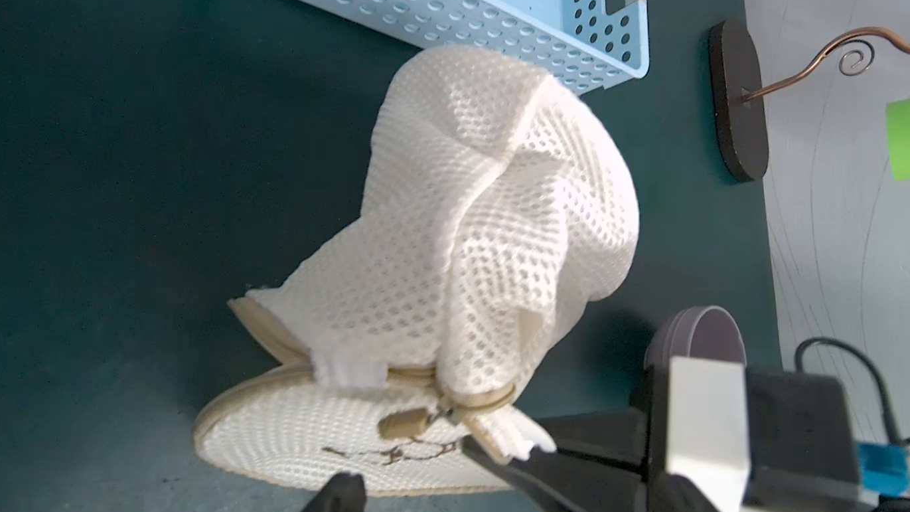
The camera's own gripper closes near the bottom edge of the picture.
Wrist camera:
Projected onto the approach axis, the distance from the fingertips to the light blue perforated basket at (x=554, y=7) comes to 397 millimeters.
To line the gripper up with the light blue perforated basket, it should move 42 millimeters right and 87 millimeters up.
